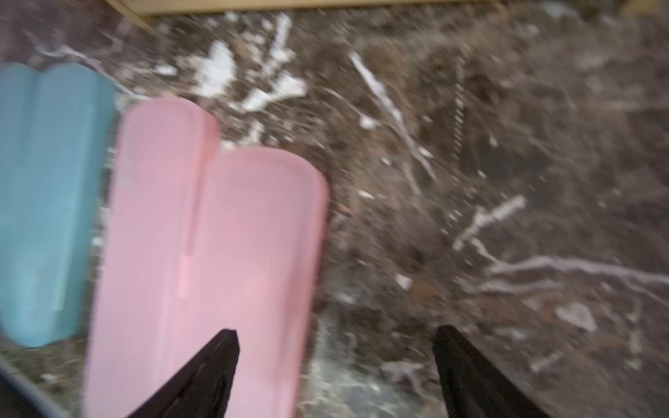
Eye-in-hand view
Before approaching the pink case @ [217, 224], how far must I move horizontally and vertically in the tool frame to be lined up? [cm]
6.7 centimetres to the left, 2.0 centimetres up
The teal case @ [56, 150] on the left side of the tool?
yep
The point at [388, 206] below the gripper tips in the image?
nope
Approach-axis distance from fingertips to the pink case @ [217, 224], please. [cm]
5.5 centimetres
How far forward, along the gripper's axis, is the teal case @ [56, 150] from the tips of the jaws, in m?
0.131 metres
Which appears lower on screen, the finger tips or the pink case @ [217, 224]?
the finger tips
